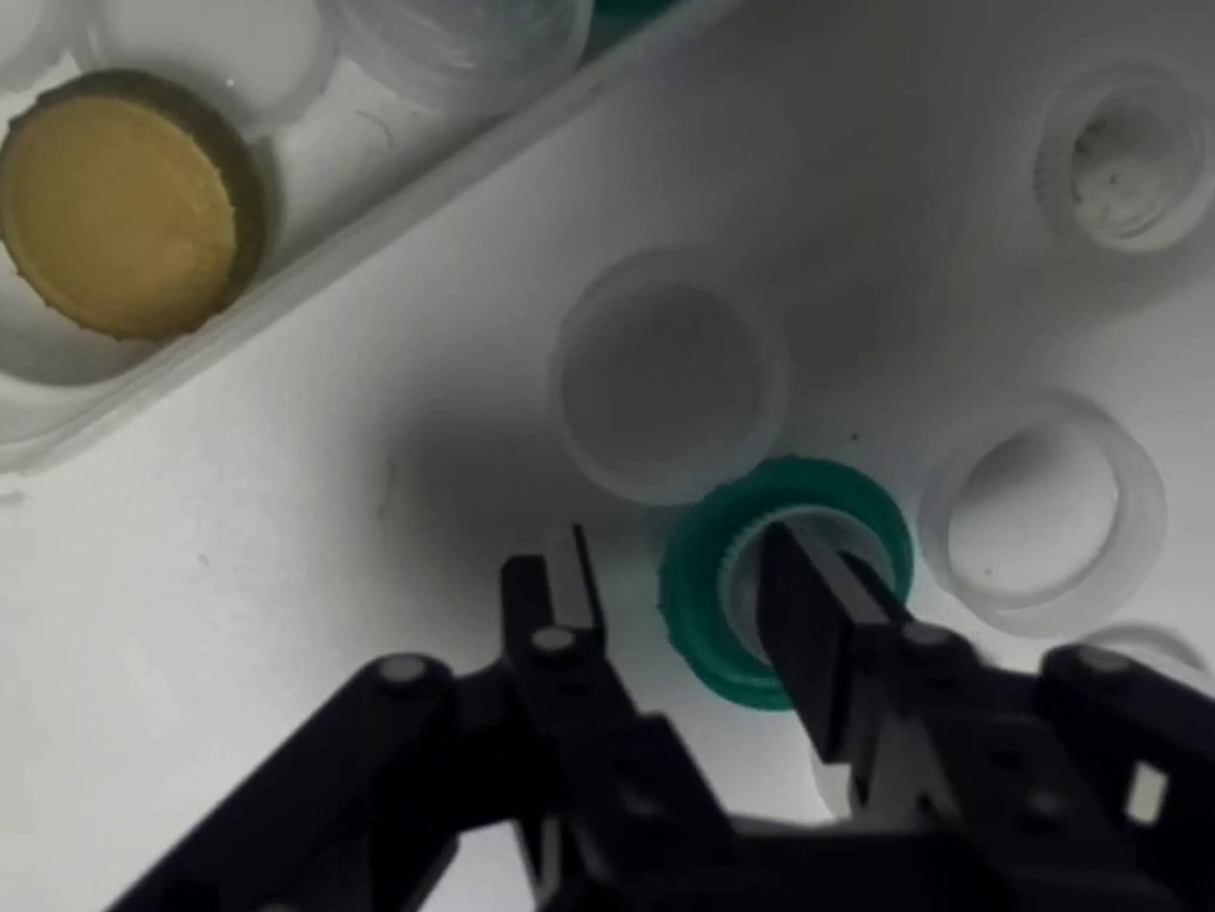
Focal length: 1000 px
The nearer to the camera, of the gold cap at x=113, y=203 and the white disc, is the gold cap.
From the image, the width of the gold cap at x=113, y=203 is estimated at 4 centimeters.
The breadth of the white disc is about 4 centimeters.
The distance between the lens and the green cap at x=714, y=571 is 17 centimeters.
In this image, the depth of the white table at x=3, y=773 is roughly 18 centimeters.
